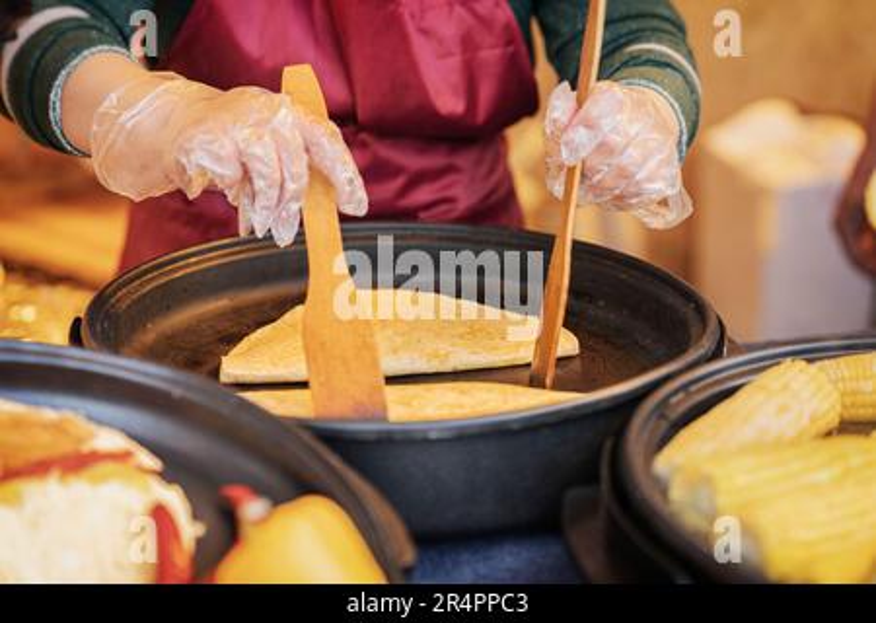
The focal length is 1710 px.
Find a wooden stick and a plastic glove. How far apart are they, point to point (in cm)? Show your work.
Wooden stick: pixel (329, 275), depth ≈ 102.0 cm
Plastic glove: pixel (220, 150), depth ≈ 103.3 cm
Offset in the image plane ≈ 10.1 cm
Depth offset = 103.3 - 102.0 = 1.3 cm
Total distance = √(offset in the image plane² + depth offset²) = √(10.1² + 1.3²) = 10.2 cm
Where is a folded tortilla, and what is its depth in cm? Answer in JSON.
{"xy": [400, 337], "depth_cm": 117.8}
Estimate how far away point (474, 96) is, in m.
1.33
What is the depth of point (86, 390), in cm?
92.7
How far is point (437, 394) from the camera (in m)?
1.08
